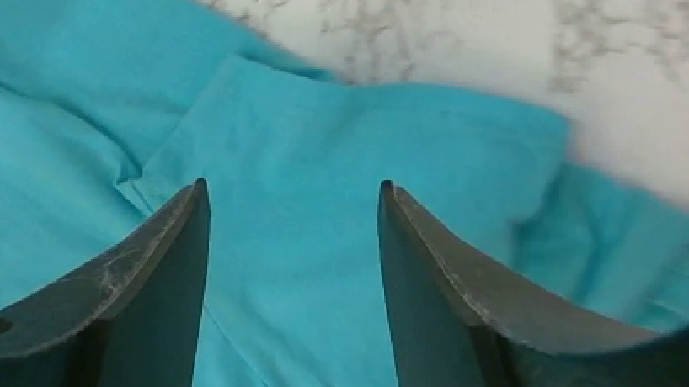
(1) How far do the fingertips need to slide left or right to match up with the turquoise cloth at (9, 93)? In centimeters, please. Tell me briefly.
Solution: About 15.2 centimeters left, I think.
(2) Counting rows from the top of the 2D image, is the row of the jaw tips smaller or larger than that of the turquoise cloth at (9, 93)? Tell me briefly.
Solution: The row number is larger for the jaw tips.
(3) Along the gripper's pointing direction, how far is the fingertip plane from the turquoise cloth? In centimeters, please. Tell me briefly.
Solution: About 15.4 centimeters, forward only.
